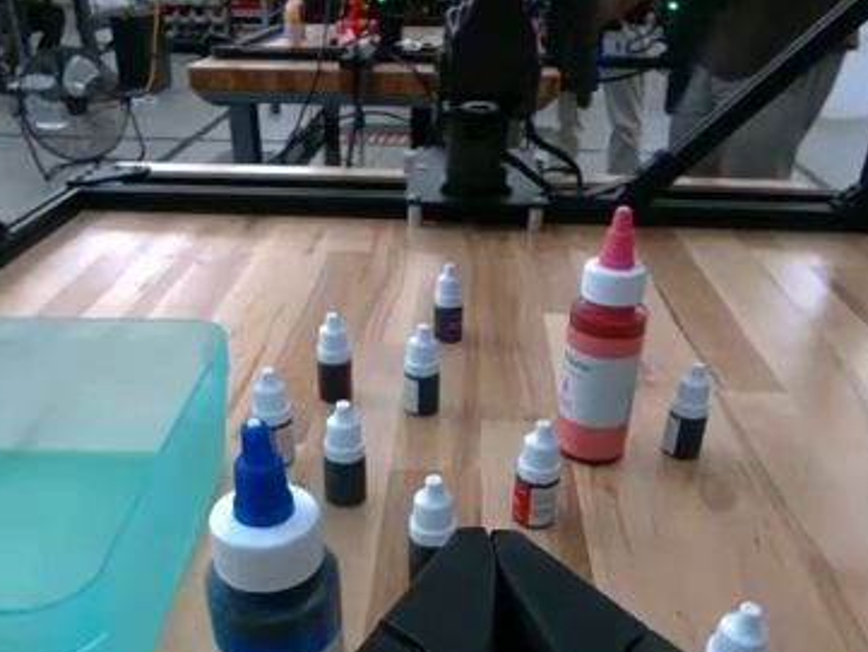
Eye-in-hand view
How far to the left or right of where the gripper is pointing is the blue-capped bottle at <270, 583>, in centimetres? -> left: 4.8 cm
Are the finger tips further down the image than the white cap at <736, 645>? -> no
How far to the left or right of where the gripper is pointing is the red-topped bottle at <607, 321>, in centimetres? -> right: 6.7 cm
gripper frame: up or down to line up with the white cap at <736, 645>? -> down
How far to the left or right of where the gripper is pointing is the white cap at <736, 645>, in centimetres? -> right: 8.3 cm
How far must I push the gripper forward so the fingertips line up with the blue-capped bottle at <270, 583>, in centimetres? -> around 6.4 cm
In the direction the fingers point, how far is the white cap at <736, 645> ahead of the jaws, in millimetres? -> around 103 mm
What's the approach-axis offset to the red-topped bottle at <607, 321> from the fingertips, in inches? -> around 9.6 in
